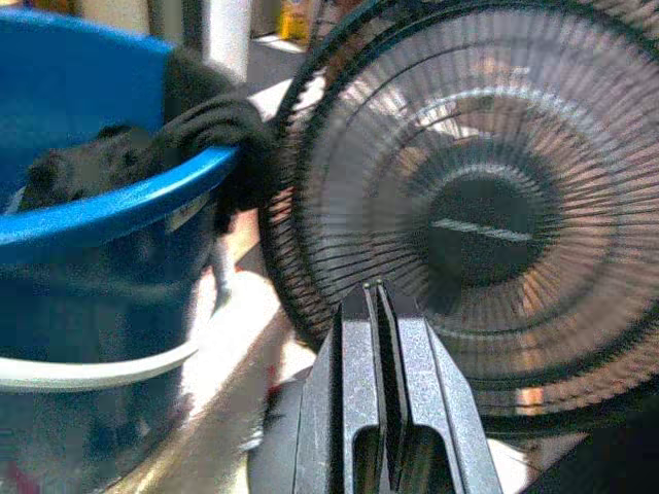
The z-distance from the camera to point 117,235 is 6.4 inches.
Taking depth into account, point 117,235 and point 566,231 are 10.9 inches apart.
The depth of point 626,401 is 11.2 inches.
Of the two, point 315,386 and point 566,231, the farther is point 566,231.
